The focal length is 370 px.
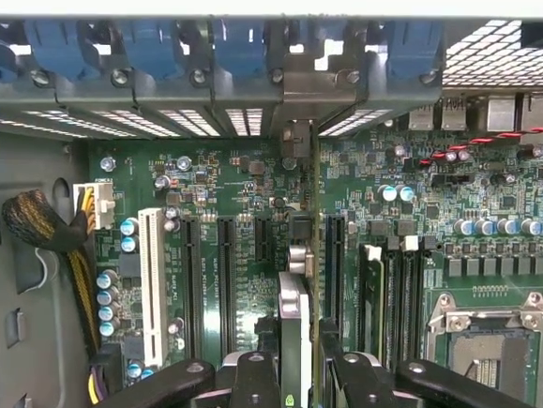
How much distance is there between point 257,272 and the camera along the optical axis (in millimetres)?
211

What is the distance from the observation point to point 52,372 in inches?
6.99

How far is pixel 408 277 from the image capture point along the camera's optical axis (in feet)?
0.699

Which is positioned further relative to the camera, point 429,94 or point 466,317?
point 466,317

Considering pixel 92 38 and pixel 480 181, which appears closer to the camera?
pixel 92 38

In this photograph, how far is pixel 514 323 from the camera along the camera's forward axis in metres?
0.218

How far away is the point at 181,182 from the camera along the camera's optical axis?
0.206 m

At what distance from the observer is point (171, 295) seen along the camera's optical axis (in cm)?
20.9

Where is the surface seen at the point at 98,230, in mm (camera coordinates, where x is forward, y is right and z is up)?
(206, -96, -15)

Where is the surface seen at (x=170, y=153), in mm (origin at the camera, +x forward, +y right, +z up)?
(205, -56, 28)

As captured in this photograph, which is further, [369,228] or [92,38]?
[369,228]

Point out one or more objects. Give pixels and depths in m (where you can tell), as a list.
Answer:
- motherboard [231, 179]: 0.207 m
- gpu [295, 344]

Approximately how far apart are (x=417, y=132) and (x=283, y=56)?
135 mm

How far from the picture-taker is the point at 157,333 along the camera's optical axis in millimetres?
200

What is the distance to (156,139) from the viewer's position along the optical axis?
0.203 m

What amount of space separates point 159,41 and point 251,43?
0.067ft

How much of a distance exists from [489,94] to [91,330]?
0.794ft

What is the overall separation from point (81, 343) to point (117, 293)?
0.112 feet
